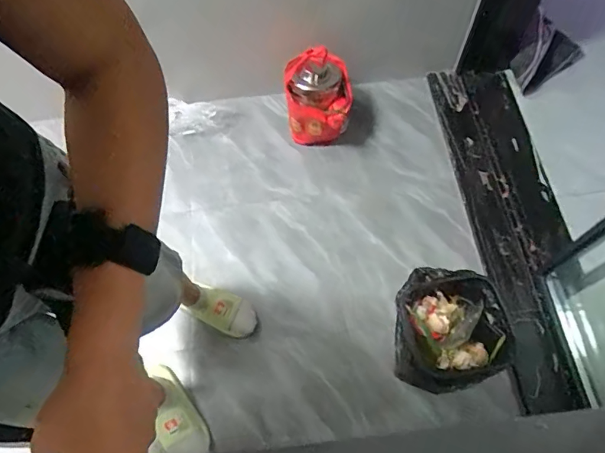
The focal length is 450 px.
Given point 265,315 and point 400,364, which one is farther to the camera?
point 265,315

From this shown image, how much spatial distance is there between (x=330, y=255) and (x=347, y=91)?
427 mm

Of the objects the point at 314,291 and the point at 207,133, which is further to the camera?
the point at 207,133

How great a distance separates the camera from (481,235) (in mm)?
1202

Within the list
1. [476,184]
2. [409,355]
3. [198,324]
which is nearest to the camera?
[409,355]

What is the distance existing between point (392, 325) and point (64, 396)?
0.889m

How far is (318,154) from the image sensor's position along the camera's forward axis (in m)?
1.293

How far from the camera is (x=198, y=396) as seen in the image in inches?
42.30

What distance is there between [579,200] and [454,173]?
0.349 m

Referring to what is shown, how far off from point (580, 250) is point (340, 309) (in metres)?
0.572

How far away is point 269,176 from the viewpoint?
1.266 meters

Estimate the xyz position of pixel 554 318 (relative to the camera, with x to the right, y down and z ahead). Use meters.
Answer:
(0.619, 0.227, 1.102)

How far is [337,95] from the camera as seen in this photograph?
45.55 inches

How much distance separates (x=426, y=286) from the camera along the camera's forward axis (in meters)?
0.954

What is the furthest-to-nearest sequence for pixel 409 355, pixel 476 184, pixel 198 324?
pixel 476 184, pixel 198 324, pixel 409 355

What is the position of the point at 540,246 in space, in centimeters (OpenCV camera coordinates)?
(59.7, 5.1, 112.4)

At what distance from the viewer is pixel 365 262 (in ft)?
3.838

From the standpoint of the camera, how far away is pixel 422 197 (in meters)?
1.242

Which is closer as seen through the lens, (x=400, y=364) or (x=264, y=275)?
(x=400, y=364)

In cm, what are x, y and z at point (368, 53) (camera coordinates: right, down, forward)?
(19.4, -51.0, 132.1)

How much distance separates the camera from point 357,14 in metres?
1.231

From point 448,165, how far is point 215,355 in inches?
31.78

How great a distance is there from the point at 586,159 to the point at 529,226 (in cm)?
26.5
